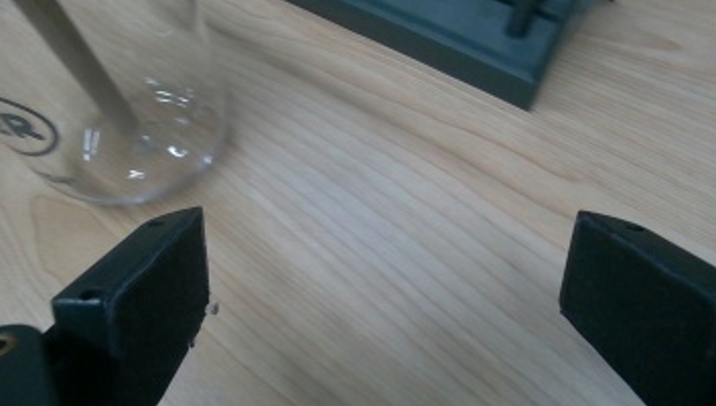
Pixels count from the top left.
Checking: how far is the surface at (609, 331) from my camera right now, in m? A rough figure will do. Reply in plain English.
The surface at (609, 331) appears at a camera distance of 0.08 m.

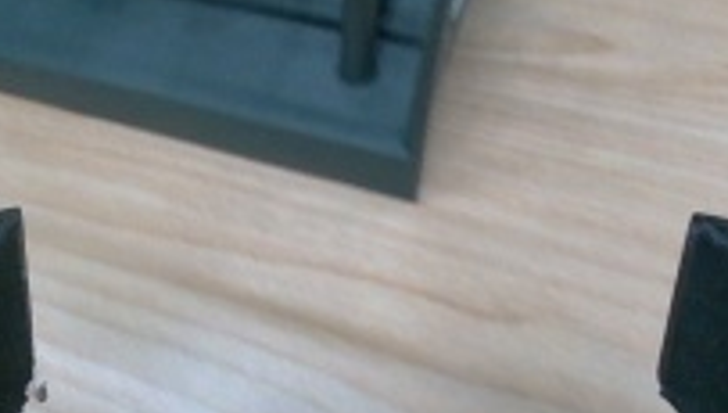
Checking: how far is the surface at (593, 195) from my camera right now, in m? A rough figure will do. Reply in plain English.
The surface at (593, 195) appears at a camera distance of 0.18 m.

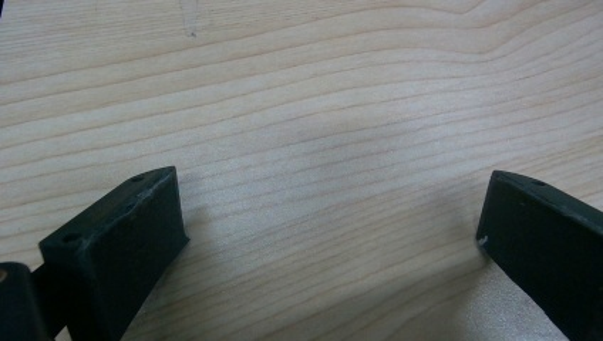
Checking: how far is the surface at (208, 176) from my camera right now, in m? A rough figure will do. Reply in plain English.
The surface at (208, 176) appears at a camera distance of 0.13 m.

